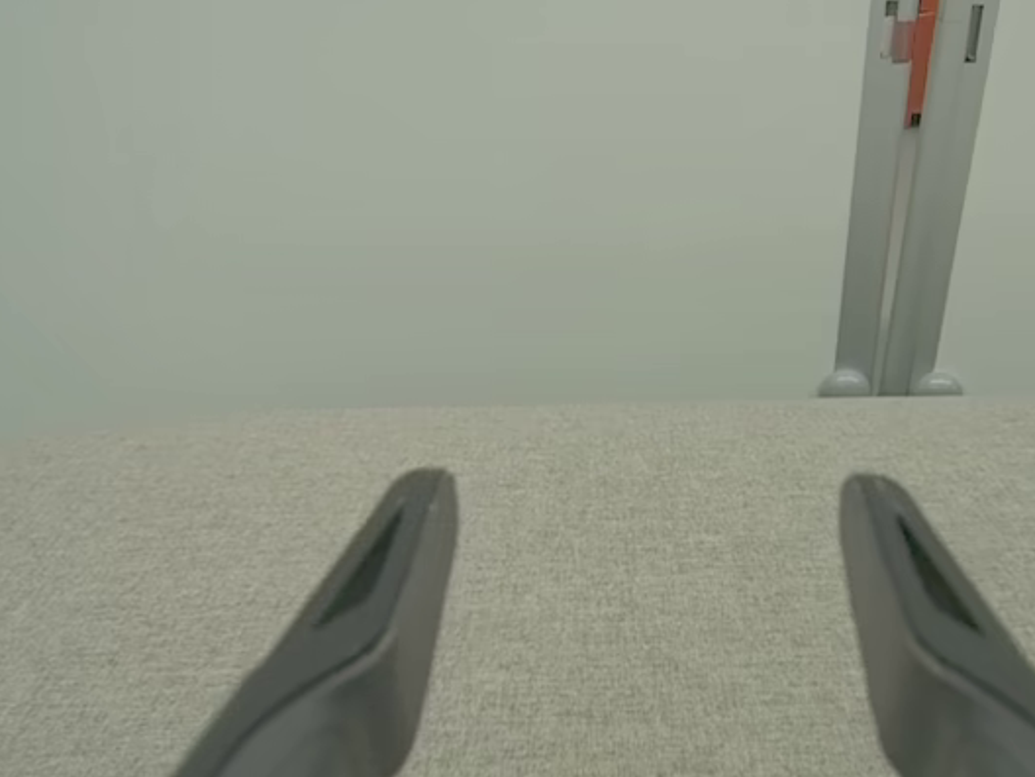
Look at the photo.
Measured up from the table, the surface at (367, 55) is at 3.8 inches.
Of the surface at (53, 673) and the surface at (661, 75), the surface at (661, 75) is higher.
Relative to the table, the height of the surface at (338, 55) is 3.8 inches.
